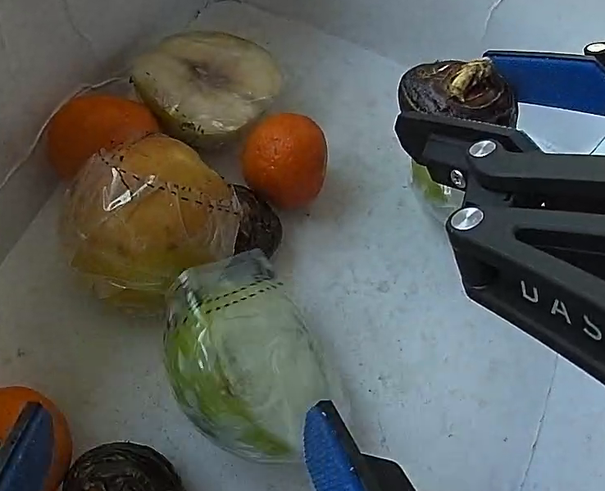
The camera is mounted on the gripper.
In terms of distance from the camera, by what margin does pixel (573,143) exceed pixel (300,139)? ~70 mm.
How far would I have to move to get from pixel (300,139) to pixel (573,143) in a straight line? ~180 mm.
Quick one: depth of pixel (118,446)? ~146 mm.
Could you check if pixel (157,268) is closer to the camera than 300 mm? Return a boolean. True
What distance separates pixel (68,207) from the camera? ~162 mm.
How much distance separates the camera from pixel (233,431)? ~133 mm.
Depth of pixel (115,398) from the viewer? ~169 mm.
